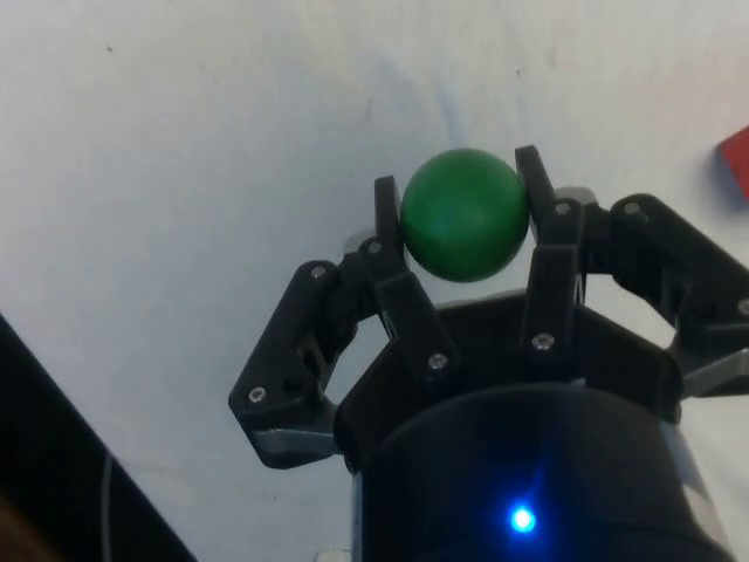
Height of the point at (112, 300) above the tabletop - 0 cm
